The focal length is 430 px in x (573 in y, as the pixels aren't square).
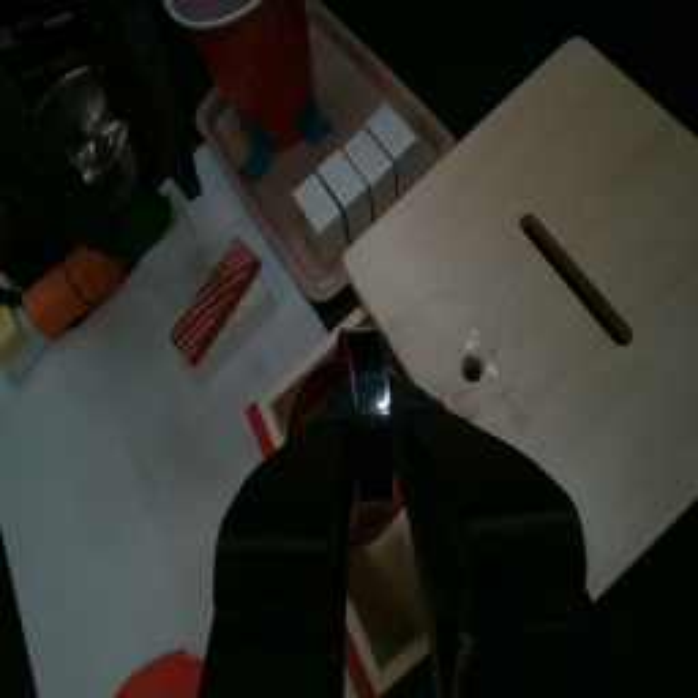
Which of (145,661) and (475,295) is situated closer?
(475,295)

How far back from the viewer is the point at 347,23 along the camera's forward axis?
392 mm

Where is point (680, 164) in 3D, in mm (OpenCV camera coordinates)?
(135, -56, 174)

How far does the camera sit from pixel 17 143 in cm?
18.2

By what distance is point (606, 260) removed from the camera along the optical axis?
171 millimetres

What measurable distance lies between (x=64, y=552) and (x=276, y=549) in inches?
12.41

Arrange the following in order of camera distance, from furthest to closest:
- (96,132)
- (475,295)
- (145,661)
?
(96,132) > (145,661) > (475,295)

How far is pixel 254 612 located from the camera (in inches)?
2.78

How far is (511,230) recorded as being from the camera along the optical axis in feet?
0.603

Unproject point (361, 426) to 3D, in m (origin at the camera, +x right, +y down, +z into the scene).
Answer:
(0.002, 0.015, 0.109)

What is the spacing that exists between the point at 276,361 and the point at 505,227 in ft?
0.579

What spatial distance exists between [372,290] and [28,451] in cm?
31.5

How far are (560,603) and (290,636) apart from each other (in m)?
0.044

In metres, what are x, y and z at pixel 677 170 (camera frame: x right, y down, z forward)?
(0.134, -0.054, 0.174)

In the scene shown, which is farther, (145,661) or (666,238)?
(145,661)

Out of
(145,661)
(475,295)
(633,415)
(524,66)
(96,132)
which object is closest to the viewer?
(633,415)

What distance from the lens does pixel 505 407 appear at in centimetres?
16.5

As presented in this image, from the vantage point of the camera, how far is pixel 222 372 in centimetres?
31.5

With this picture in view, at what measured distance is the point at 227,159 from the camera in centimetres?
36.4

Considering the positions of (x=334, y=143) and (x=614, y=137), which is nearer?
(x=614, y=137)

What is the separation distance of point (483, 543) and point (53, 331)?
15.42 inches

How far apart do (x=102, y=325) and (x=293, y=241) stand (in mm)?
173

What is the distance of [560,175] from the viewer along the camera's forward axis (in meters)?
0.185
